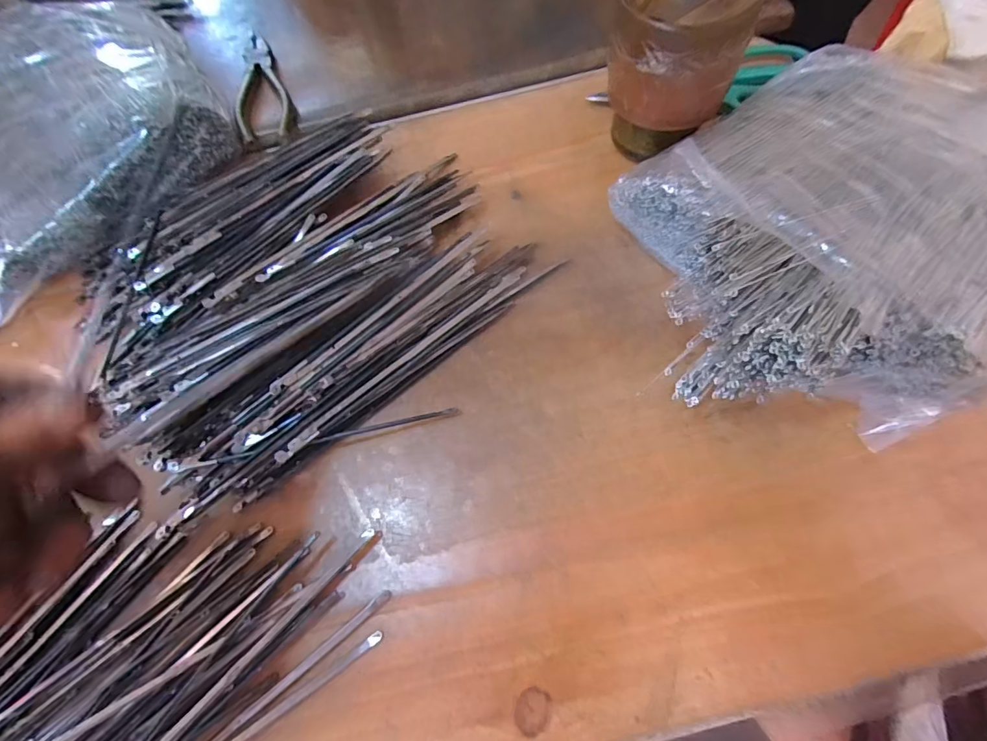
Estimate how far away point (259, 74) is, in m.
0.42
